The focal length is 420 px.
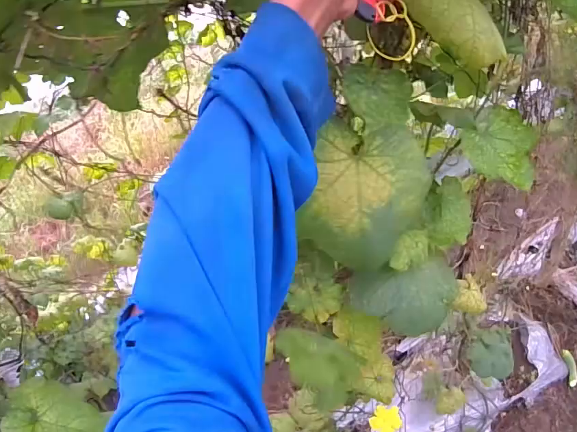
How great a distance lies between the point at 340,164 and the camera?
0.429 metres

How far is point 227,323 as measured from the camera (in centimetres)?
22.2

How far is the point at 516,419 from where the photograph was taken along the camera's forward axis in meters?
1.331

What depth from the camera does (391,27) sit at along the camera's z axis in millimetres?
505

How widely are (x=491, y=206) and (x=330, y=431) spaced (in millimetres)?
657

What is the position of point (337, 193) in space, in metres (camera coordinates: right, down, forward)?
(0.049, -0.022, 0.421)

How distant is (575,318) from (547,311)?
152mm

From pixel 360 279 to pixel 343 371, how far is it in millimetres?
118

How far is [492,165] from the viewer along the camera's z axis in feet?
1.683

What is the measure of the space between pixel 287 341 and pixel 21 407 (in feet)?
1.172

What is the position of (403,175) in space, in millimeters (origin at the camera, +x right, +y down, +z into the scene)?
(118, -43, 420)

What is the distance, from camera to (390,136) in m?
0.434

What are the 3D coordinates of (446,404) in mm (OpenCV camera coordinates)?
(530, 651, 1264)

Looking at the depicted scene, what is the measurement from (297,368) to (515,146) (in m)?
0.425

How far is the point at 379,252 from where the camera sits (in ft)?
1.446

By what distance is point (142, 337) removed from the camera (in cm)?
21.3

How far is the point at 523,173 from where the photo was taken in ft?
1.682
